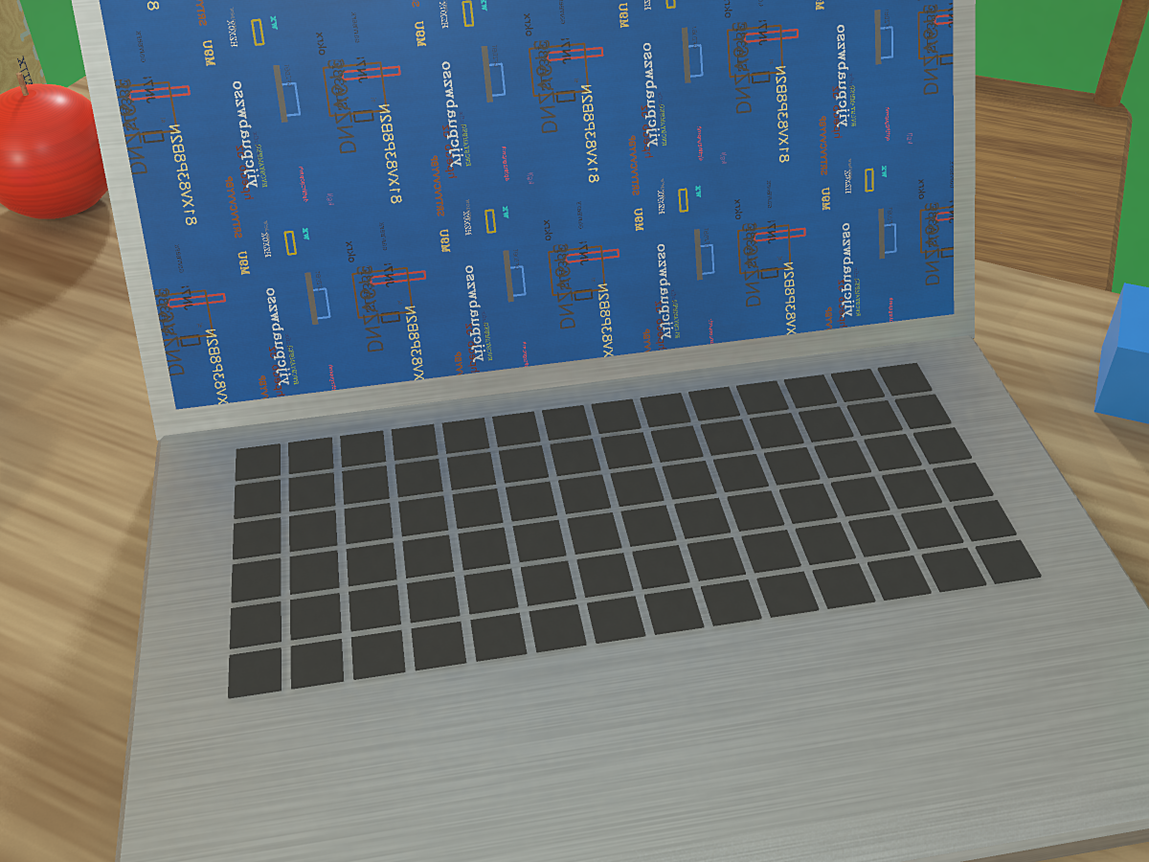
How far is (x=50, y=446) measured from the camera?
484mm

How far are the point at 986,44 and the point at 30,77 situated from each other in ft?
7.023

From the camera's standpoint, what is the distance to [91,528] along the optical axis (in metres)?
0.452

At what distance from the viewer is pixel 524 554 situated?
1.387 feet

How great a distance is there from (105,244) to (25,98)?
7.2 cm

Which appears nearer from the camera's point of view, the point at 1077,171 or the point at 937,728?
the point at 937,728

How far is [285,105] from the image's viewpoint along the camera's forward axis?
44.4cm

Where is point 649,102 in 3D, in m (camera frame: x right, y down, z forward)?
(0.028, -0.121, 0.462)

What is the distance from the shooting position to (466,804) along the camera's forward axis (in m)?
0.355

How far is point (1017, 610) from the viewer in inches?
15.88

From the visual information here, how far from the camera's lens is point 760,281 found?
48.7 centimetres

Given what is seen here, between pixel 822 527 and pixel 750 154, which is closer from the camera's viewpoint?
pixel 822 527

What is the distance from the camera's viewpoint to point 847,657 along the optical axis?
391 millimetres

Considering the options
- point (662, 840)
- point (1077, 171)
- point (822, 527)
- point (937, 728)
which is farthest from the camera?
point (1077, 171)

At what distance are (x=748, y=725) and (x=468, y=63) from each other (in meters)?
0.248

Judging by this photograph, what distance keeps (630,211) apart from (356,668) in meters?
0.198

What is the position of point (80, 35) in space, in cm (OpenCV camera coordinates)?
(-16.8, -13.5, 42.8)
